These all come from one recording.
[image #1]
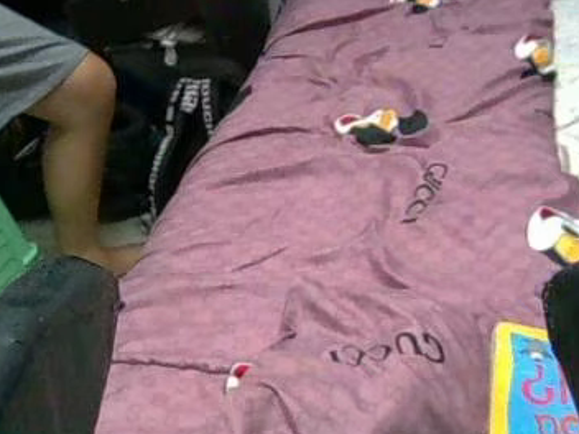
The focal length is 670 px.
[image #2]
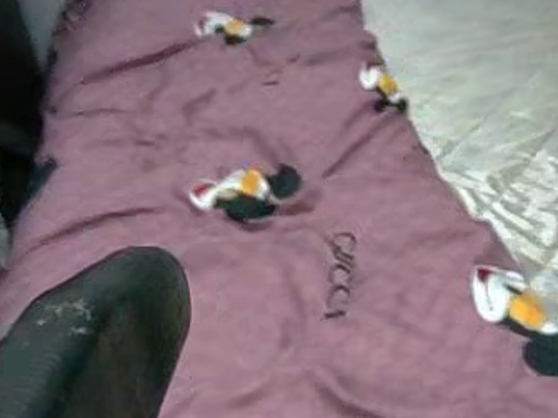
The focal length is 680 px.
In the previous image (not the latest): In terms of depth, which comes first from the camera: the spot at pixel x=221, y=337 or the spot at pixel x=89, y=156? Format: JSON {"answer": "spot at pixel x=221, y=337"}
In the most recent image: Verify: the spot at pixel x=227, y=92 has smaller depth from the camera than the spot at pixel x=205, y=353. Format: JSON {"answer": false}
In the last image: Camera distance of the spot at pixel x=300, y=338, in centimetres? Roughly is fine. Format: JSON {"answer_cm": 56}
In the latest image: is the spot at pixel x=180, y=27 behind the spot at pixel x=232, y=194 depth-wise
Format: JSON {"answer": true}
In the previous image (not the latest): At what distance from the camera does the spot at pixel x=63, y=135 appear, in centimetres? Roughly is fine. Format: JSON {"answer_cm": 114}
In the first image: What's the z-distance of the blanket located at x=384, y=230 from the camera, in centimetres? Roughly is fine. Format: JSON {"answer_cm": 71}
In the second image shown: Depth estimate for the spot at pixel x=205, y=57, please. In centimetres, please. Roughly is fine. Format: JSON {"answer_cm": 105}
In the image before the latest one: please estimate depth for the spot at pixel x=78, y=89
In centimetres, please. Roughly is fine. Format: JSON {"answer_cm": 109}
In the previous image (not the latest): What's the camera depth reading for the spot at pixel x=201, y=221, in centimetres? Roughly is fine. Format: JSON {"answer_cm": 78}
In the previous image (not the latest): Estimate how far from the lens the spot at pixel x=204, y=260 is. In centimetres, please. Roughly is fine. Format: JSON {"answer_cm": 70}
